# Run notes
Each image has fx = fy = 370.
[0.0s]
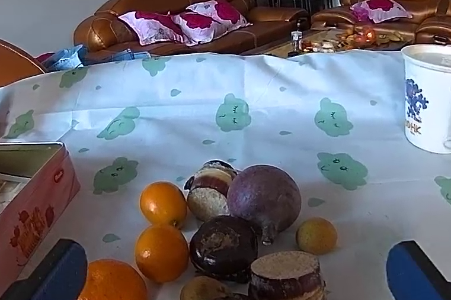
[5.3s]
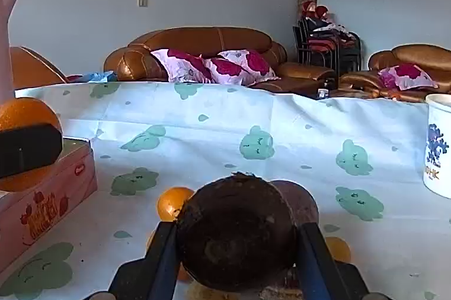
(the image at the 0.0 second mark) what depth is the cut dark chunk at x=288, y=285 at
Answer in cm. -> 17.0 centimetres
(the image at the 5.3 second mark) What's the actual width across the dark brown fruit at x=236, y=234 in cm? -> 3.8 centimetres
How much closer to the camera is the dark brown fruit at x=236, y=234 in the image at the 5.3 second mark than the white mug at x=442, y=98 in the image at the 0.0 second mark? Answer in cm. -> 19.8 centimetres
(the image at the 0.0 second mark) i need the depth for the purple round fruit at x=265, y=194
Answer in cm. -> 23.8 centimetres
